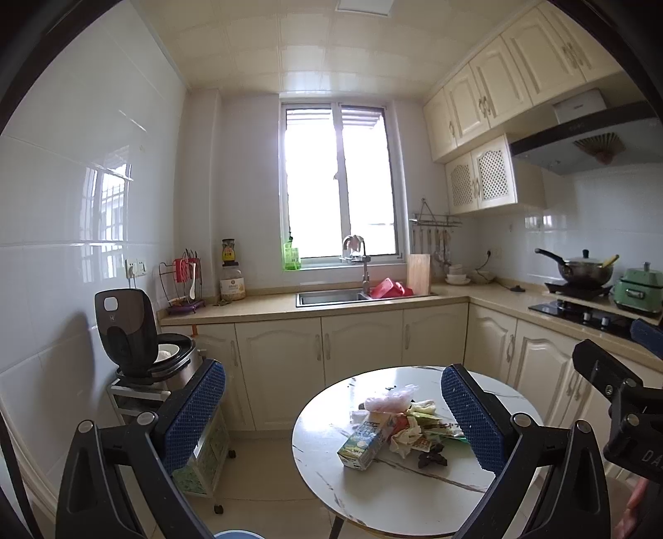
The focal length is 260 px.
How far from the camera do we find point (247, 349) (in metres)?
1.35

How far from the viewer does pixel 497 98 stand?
3.305 ft

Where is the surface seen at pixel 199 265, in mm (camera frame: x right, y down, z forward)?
(-877, -151, 1553)

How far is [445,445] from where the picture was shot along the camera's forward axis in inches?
15.45

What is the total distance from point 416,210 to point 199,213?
166.0cm

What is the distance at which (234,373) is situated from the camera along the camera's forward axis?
1.36m

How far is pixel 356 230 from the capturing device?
205.1 cm

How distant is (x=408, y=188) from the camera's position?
6.465 ft

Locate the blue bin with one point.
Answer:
[238,535]

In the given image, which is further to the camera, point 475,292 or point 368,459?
point 475,292

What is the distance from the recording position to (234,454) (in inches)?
46.84

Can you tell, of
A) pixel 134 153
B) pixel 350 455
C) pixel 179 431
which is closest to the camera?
pixel 179 431

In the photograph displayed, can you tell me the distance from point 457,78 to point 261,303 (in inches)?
85.39

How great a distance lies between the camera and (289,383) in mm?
1409

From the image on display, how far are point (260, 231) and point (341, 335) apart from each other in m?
0.99

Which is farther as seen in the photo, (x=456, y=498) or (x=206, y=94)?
(x=206, y=94)

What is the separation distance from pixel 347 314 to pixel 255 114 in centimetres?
172.6

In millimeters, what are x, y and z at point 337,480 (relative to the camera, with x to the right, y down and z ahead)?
(5, 303, 336)
